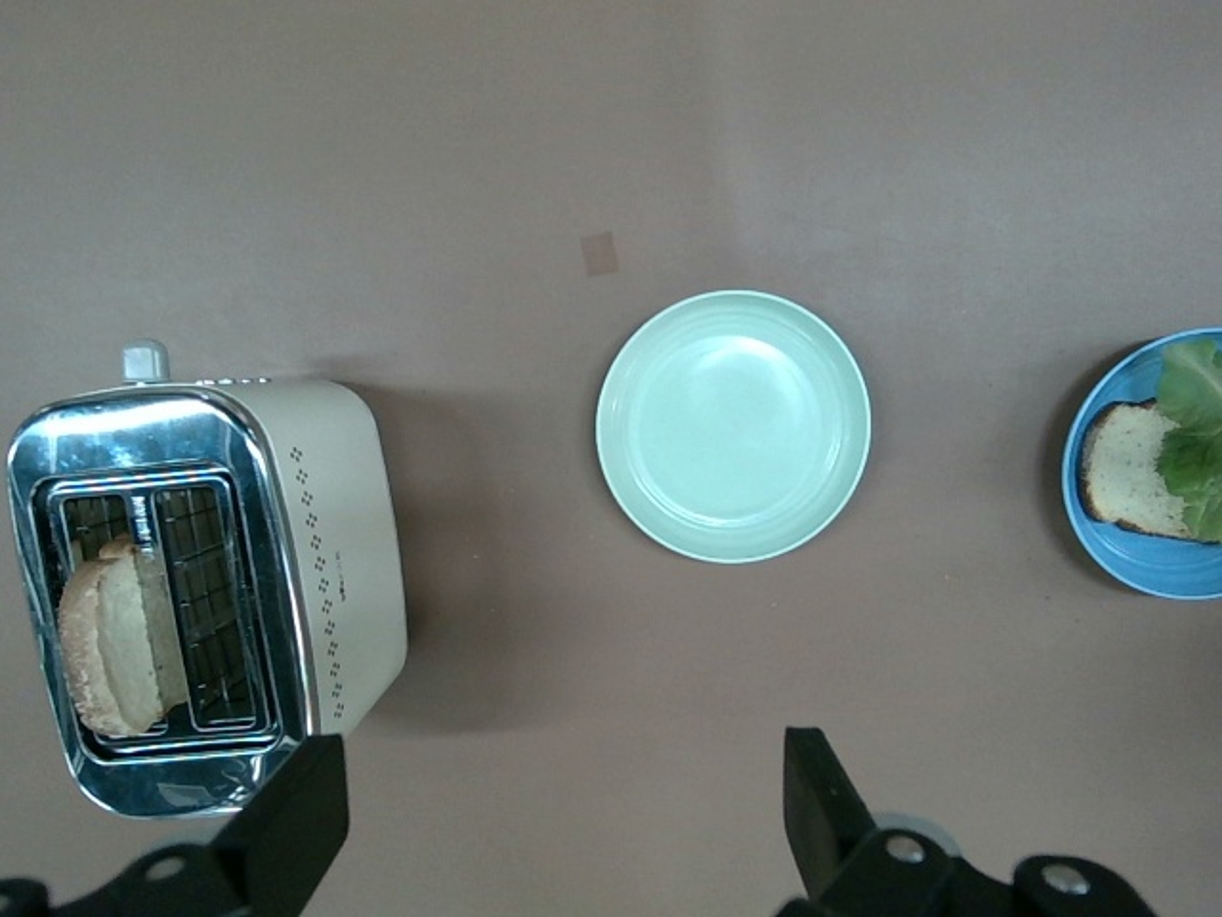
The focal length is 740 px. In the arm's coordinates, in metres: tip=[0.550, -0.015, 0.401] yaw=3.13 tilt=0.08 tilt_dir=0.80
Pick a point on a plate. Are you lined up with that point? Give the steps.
Plate: pixel (732, 425)
Spot straight below the gripper: (632, 473)
Offset right in the image ≈ 0.075 m
Offset up in the image ≈ 0.034 m
Image right, in the arm's axes = (cos(yaw), sin(yaw)) = (cos(3.13), sin(3.13)) = (-1.000, 0.012)
Image up, in the arm's axes = (-sin(yaw), cos(yaw)) = (-0.012, -1.000)
Move = offset right × image right + offset up × image up = 0.075 × (-1.000, 0.012) + 0.034 × (-0.012, -1.000) = (-0.075, -0.033) m
Goal = tip + move = (0.550, -0.015) + (-0.075, -0.033) = (0.475, -0.048) m
Distance to move = √((-0.075)² + (-0.033)²) = 0.082 m
Lined up (within 0.02 m)? 0.082 ≥ 0.02, so no
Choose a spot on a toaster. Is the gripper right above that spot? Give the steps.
Toaster: pixel (243, 482)
Spot straight below the gripper: (632, 473)
Offset right in the image ≈ -0.202 m
Offset up in the image ≈ 0.024 m
Image right, in the arm's axes = (cos(yaw), sin(yaw)) = (cos(3.13), sin(3.13)) = (-1.000, 0.012)
Image up, in the arm's axes = (-sin(yaw), cos(yaw)) = (-0.012, -1.000)
Move = offset right × image right + offset up × image up = -0.202 × (-1.000, 0.012) + 0.024 × (-0.012, -1.000) = (0.202, -0.026) m
Goal = tip + move = (0.550, -0.015) + (0.202, -0.026) = (0.752, -0.041) m
Distance to move = √(0.202² + (-0.026)²) = 0.204 m
Lined up (within 0.02 m)? 0.204 ≥ 0.02, so no
